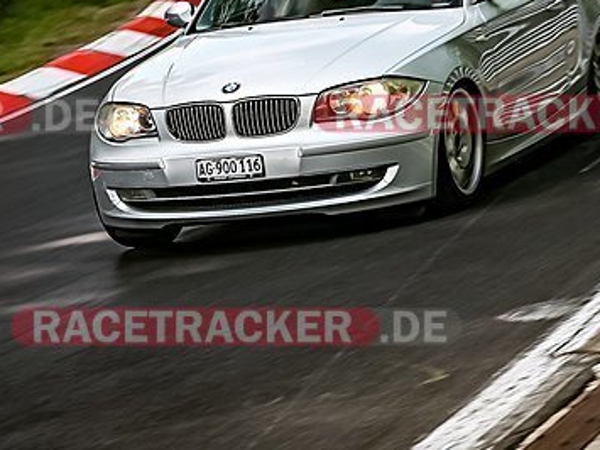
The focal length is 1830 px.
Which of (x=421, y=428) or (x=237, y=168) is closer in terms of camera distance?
(x=421, y=428)

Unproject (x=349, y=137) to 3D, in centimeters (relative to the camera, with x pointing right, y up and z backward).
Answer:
(22, 40, -838)

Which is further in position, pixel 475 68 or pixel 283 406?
pixel 475 68

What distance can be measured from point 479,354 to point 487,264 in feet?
4.53

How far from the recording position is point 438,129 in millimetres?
8538

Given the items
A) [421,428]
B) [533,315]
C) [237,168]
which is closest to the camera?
[421,428]

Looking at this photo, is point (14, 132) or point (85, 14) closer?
point (14, 132)

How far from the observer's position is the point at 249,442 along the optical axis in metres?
5.72

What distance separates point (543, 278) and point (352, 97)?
1.52m

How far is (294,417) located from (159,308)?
185cm

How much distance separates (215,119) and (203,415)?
2.73 metres

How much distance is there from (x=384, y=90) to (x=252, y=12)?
151cm

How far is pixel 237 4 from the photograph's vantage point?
32.3 ft

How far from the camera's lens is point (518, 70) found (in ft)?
31.3

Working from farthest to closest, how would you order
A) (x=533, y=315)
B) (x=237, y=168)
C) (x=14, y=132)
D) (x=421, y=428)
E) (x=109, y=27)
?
(x=109, y=27)
(x=14, y=132)
(x=237, y=168)
(x=533, y=315)
(x=421, y=428)

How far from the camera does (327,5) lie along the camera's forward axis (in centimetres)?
958

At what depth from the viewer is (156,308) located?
7692 millimetres

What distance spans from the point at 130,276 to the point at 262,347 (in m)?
1.65

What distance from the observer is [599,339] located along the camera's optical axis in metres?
6.36

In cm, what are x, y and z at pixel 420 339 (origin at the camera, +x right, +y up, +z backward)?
(44, -42, -672)

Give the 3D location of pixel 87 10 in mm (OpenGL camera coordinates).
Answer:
(-2422, 2432, -20639)

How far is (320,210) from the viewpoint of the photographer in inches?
335

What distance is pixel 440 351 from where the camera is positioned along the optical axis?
21.4 feet
